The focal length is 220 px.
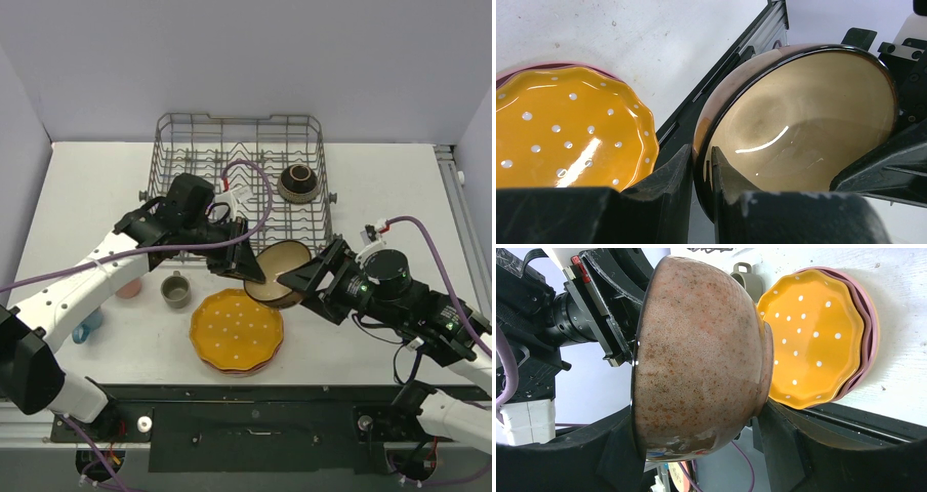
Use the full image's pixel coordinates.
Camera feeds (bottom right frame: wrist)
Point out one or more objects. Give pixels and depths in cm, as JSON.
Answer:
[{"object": "pink plates", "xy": [869, 324], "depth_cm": 24.2}]

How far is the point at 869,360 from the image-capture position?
9.95 inches

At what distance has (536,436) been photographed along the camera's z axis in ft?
1.04

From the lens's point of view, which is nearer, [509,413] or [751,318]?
[751,318]

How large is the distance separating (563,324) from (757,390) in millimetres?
208

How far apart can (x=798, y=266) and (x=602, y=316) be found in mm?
315

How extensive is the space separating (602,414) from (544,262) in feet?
1.56

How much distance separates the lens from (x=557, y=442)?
6.5cm

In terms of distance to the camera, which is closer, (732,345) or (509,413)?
(732,345)

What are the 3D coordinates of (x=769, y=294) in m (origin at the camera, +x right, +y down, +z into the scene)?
(0.098, -0.122, 0.359)

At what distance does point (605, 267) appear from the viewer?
16.6cm

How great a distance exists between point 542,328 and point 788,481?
26.0 centimetres

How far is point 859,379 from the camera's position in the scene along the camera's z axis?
0.873ft

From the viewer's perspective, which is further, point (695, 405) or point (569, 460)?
point (695, 405)

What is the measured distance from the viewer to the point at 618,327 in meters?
0.19

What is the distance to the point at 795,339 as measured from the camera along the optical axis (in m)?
0.33

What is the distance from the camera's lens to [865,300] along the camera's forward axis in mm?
246

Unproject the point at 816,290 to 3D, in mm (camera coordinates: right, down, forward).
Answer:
(144, -107, 295)
